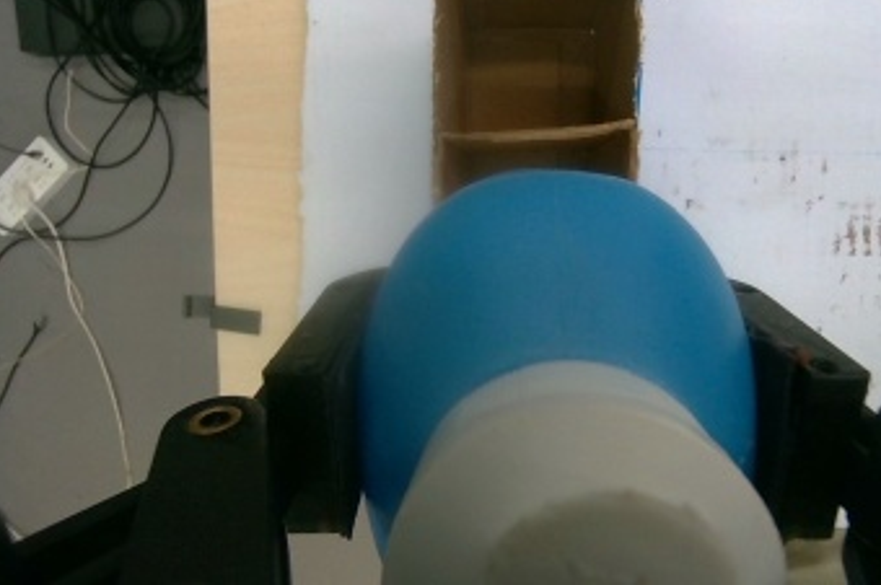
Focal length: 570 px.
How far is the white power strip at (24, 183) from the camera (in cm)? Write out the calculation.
Real size ≈ 10.4 cm
Endpoints: (8, 168), (43, 202)
Size in pixels = √((43 - 8)² + (202 - 168)²) = 49 px
Depth = focal length × real size / size in pixels = 570 × 10.4 / 49 = 121.0 cm
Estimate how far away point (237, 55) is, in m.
0.468
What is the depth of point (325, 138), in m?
0.458
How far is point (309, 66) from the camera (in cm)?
45.2
